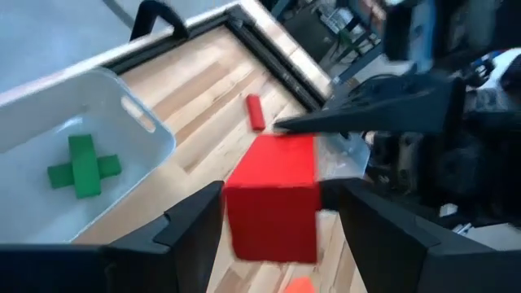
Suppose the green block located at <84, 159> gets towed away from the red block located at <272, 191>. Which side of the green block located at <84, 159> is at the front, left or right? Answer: left
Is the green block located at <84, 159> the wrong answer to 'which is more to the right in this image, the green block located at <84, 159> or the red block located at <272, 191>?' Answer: yes
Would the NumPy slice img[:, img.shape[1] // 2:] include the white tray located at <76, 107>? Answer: no
